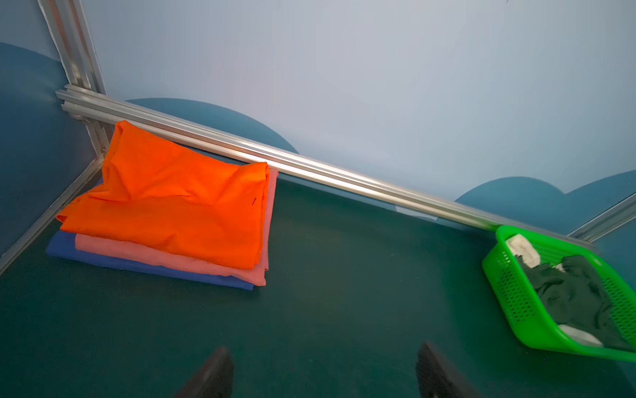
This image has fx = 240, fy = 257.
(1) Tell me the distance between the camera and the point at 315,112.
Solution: 45.9 centimetres
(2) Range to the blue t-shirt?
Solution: 32.4 centimetres
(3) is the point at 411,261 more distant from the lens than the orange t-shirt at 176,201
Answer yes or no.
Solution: yes
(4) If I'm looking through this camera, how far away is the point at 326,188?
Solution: 56.3 centimetres
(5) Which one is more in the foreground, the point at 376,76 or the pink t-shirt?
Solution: the pink t-shirt
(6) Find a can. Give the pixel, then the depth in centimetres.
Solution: no can visible
